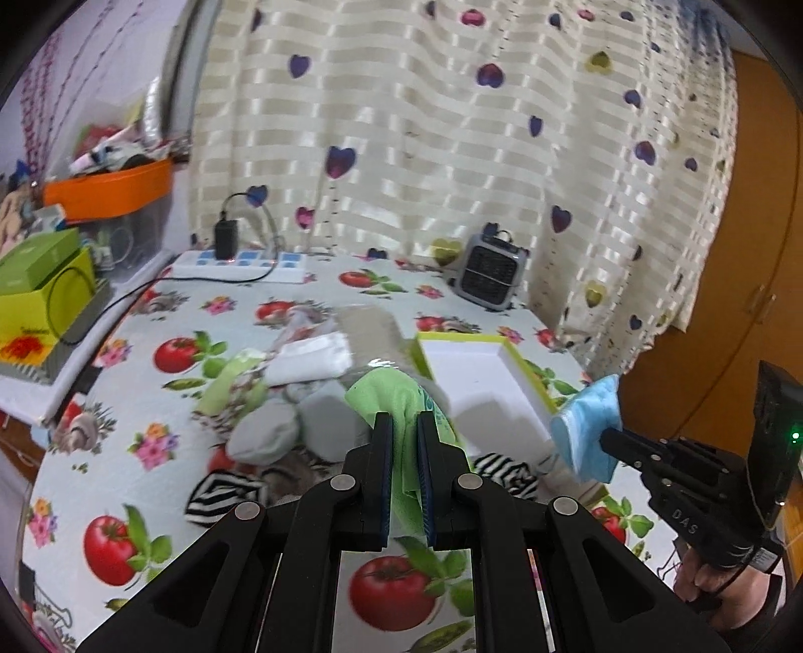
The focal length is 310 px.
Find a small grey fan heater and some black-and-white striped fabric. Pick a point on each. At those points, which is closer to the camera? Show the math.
Small grey fan heater: pixel (489, 274), depth ≈ 56.4 cm
Black-and-white striped fabric: pixel (221, 495), depth ≈ 19.2 cm
Compare the depths: 19.2 < 56.4
Answer: black-and-white striped fabric
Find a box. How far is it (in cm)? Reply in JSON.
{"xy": [466, 371], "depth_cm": 41.9}
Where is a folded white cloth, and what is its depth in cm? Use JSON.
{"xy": [311, 359], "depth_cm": 26.4}
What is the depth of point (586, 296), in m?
0.72
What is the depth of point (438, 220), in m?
0.63
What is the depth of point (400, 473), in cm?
11.3
